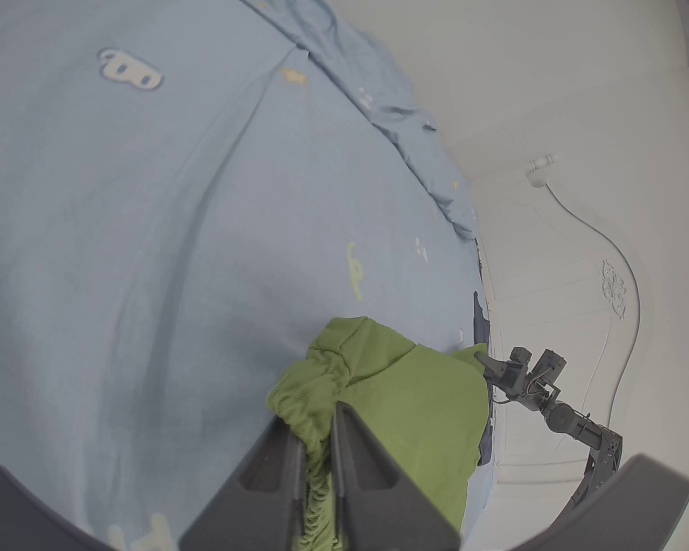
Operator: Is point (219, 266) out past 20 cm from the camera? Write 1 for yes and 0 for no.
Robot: 0
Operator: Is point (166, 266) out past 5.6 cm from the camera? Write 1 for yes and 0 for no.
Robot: 1
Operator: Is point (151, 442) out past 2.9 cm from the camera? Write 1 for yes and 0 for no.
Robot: 1
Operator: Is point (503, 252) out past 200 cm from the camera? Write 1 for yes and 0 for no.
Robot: 0
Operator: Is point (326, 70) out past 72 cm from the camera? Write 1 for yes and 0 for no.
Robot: 0
